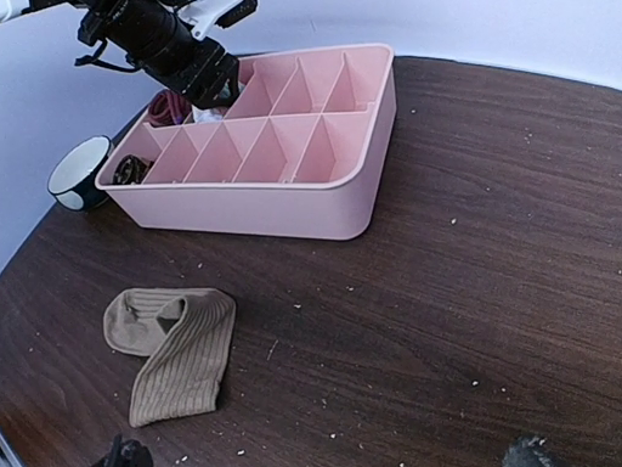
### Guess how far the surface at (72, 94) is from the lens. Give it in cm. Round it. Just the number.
62

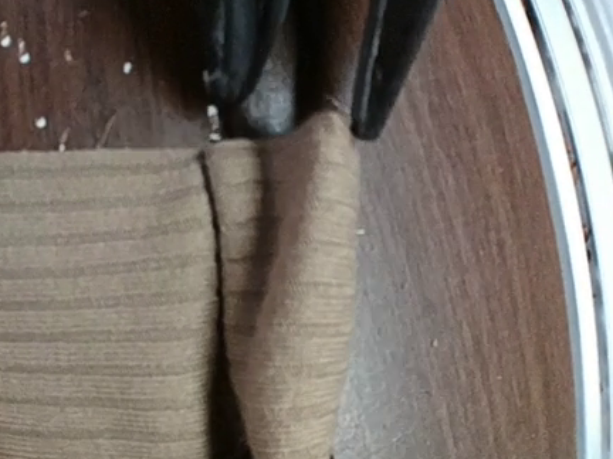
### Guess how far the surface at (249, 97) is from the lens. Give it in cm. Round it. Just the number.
10

